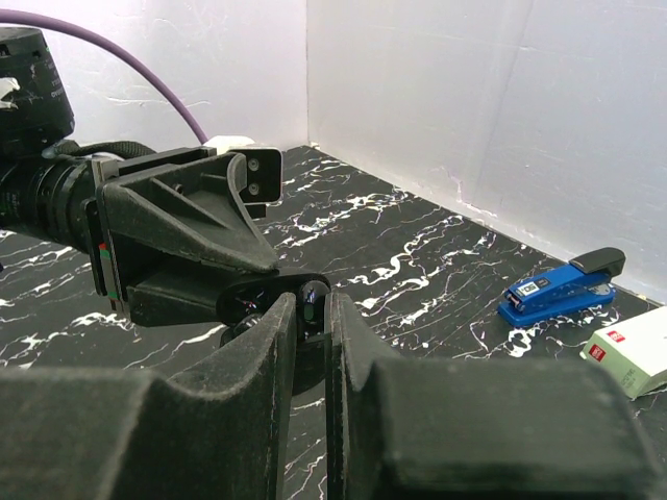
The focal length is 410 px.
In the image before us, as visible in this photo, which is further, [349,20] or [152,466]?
[349,20]

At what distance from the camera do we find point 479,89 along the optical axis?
578mm

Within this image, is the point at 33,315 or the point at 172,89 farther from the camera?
the point at 172,89

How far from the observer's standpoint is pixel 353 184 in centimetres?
70.7

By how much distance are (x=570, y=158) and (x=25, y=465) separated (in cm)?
60.7

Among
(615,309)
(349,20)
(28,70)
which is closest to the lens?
(28,70)

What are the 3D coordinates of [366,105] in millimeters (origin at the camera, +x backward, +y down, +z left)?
(-736, -267, -58)

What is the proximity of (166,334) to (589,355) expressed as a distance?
41.1 cm

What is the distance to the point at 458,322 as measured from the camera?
438 mm

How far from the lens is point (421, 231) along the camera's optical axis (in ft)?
1.93

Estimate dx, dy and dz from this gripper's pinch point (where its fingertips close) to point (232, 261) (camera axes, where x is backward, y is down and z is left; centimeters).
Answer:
(-1.8, -1.3, 3.3)

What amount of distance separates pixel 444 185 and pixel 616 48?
0.937 feet

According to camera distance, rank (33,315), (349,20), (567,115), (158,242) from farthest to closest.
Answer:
1. (349,20)
2. (567,115)
3. (33,315)
4. (158,242)

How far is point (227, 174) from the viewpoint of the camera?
228 mm

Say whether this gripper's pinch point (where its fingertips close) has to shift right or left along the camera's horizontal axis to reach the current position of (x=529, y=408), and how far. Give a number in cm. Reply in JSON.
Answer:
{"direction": "right", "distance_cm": 2.3}

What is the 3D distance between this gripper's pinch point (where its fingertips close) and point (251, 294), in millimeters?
31

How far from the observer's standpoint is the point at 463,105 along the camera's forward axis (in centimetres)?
60.4

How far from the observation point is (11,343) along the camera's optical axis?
0.40 meters

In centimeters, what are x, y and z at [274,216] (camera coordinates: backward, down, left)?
(-61.1, -5.6, 8.9)

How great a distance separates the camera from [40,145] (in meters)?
0.23

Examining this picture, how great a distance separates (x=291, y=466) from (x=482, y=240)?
15.81 inches

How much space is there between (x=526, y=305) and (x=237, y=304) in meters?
0.35

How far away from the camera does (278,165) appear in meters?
0.30

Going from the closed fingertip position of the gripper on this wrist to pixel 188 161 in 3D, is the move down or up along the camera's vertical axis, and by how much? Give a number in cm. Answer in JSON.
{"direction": "up", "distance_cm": 7.1}

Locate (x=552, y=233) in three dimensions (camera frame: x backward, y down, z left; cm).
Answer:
(-56.8, -2.8, -30.5)

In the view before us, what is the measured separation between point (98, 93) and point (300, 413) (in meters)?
0.54
